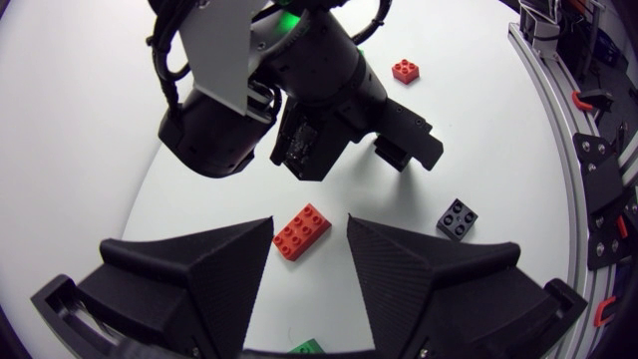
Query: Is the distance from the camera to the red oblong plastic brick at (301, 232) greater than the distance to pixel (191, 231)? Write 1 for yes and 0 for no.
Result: 0
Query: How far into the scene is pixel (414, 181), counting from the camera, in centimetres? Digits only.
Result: 23.6
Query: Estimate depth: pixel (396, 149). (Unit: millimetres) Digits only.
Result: 174
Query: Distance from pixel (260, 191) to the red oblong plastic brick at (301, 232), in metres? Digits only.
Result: 0.106
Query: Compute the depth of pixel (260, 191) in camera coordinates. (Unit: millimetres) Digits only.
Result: 321
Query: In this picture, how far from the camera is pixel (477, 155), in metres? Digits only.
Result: 0.214
